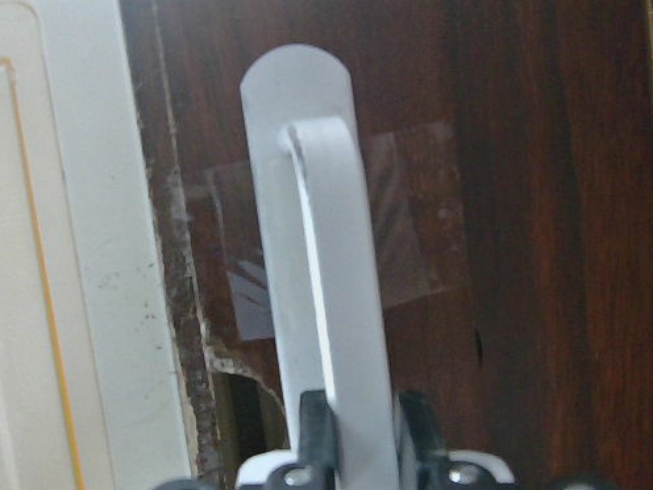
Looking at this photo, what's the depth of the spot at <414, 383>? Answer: I'd say 23.3 cm.
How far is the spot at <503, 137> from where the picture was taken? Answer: 23.3 cm from the camera.
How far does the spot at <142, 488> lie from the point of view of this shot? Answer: 22.8 cm or so.
